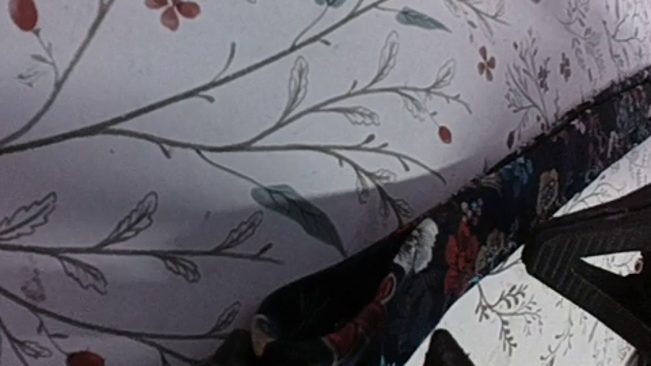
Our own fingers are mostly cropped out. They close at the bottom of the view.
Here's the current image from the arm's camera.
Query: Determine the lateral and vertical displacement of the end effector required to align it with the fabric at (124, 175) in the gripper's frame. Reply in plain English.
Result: Roughly 4.4 cm left and 3.9 cm up.
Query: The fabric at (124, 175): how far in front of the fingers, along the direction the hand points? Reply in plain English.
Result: 1.1 cm or so.
